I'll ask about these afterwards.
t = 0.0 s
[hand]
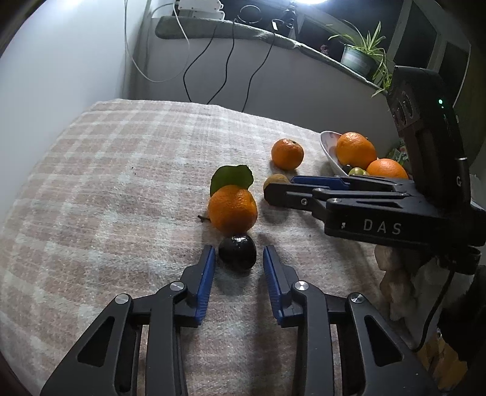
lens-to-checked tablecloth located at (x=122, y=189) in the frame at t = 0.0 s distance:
14.1 cm
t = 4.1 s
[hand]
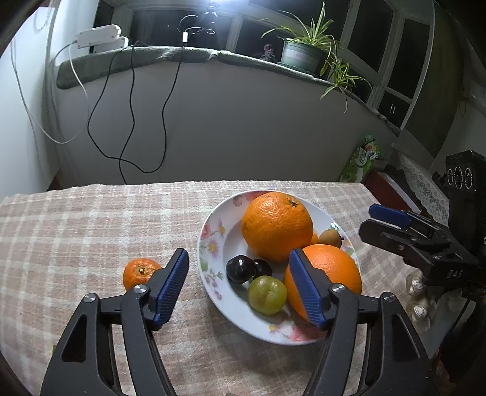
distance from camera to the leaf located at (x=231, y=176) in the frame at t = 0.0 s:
13.7 cm
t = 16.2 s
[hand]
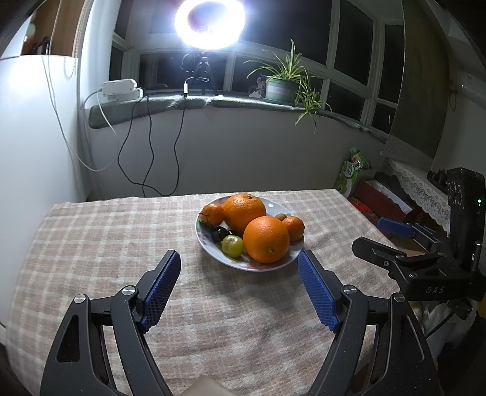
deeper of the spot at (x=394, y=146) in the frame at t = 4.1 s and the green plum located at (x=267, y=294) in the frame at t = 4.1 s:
The spot at (x=394, y=146) in the frame at t = 4.1 s
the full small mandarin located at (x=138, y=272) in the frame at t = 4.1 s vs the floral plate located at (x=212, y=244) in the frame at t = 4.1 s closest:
The full small mandarin
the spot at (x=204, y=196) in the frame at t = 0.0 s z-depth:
16.3 cm
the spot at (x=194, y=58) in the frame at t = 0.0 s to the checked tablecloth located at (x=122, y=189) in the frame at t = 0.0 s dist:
48.4 cm
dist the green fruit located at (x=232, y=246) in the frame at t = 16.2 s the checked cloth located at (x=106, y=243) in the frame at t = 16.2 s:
22.1 cm
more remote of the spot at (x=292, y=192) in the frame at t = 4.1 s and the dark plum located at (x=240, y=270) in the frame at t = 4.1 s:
The spot at (x=292, y=192) in the frame at t = 4.1 s
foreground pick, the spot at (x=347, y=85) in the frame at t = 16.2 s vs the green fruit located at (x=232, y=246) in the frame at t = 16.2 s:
The green fruit located at (x=232, y=246) in the frame at t = 16.2 s
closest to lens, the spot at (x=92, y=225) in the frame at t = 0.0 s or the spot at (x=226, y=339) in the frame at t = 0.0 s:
The spot at (x=226, y=339) in the frame at t = 0.0 s
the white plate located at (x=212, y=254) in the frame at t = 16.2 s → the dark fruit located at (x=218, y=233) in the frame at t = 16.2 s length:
4.3 cm
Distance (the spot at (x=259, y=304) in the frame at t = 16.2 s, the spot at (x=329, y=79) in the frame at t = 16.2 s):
183.1 cm
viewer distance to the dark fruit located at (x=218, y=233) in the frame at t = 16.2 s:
28.0 cm
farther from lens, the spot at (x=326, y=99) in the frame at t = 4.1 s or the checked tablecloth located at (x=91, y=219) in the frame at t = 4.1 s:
The spot at (x=326, y=99) in the frame at t = 4.1 s
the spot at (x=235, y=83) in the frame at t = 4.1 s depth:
42.1 cm
